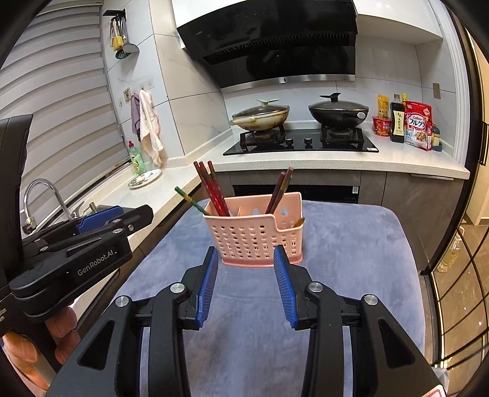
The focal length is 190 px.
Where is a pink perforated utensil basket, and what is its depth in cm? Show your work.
Position in the image: (247, 237)
Edges: (212, 234), (302, 227)
Span in pixels = √((302 − 212)² + (234 − 227)²) = 90 px
True span ≈ 17.7 cm
Depth = focal length × true span / span in pixels = 190 × 17.7 / 90 = 37.4 cm
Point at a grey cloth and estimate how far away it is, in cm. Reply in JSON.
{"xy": [247, 352], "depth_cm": 24.8}
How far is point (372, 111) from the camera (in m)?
0.912
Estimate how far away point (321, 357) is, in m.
0.044
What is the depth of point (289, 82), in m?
1.015
